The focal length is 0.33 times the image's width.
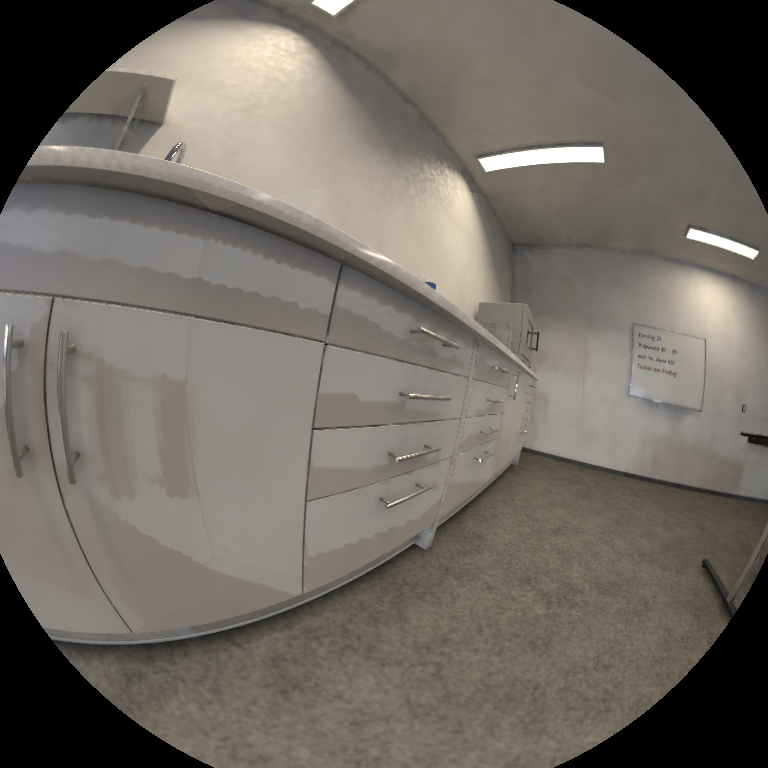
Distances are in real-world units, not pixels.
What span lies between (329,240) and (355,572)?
2.989ft

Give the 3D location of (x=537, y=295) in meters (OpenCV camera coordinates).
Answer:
(2.078, -1.198, 2.845)

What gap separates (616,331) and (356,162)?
324.6cm

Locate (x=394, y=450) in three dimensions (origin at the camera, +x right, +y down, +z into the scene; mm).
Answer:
(25, 161, 599)

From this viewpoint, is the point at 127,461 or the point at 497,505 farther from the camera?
the point at 497,505

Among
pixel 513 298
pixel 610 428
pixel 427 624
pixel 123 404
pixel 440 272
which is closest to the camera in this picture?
pixel 123 404

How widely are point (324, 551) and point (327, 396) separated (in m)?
0.361

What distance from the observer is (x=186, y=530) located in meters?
0.253

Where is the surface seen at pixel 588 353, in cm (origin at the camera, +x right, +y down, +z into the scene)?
(251.3, -37.5, 238.3)

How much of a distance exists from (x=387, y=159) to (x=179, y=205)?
1487 millimetres

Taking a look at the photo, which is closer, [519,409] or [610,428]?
[519,409]

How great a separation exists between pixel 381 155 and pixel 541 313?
2.762 meters

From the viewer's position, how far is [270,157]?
0.667m

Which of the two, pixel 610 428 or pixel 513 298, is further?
pixel 513 298

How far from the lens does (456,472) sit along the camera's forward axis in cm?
94.1

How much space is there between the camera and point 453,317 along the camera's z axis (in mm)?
652

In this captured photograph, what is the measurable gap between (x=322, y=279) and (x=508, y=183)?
279.6cm

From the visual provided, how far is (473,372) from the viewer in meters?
0.887

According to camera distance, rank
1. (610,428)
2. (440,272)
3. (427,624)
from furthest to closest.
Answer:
1. (610,428)
2. (440,272)
3. (427,624)

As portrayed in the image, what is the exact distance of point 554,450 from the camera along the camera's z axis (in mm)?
2594

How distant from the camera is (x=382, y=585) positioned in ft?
2.182

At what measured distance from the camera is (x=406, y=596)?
0.621 meters

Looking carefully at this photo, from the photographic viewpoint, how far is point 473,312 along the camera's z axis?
2177 mm
